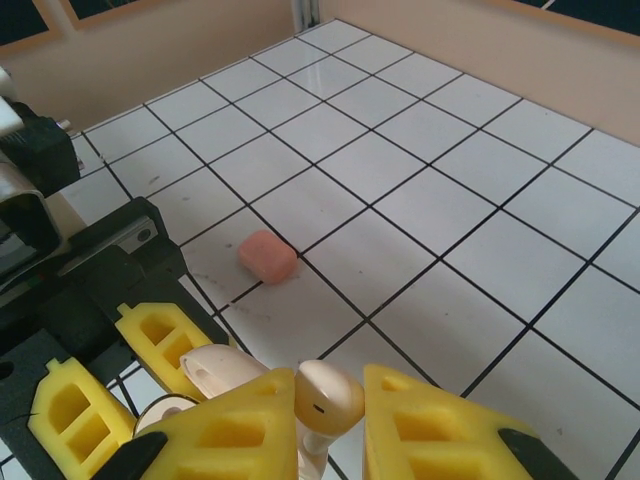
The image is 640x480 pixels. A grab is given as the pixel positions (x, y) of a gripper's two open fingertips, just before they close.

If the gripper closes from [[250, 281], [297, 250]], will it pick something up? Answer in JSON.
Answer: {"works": true}

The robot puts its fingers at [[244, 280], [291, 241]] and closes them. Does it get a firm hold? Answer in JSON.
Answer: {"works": true}

